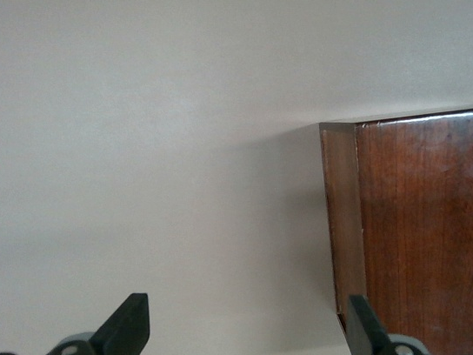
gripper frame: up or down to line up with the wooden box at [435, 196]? You'd move up.
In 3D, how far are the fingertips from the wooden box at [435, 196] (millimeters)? Estimated at 271 millimeters.
